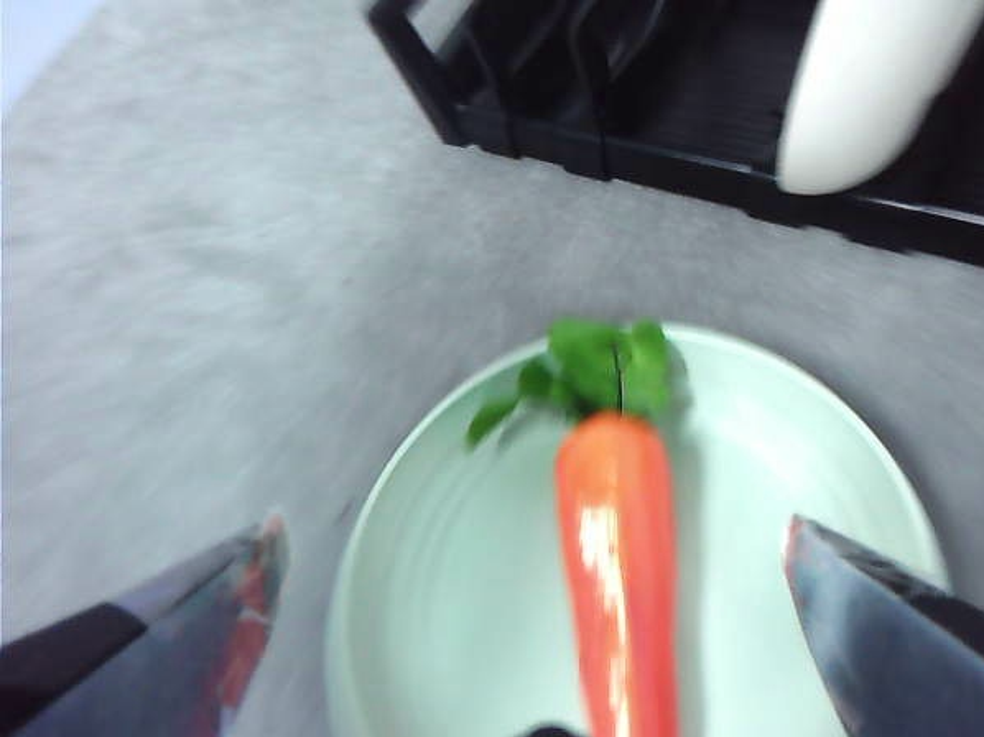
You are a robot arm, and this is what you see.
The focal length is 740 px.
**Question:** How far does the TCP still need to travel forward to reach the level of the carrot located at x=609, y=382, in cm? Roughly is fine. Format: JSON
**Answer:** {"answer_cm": 12}

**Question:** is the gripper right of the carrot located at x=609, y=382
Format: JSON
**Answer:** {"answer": false}

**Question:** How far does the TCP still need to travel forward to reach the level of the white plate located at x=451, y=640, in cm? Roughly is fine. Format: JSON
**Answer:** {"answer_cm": 10}

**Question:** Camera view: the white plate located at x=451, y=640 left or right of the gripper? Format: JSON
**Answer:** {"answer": "left"}

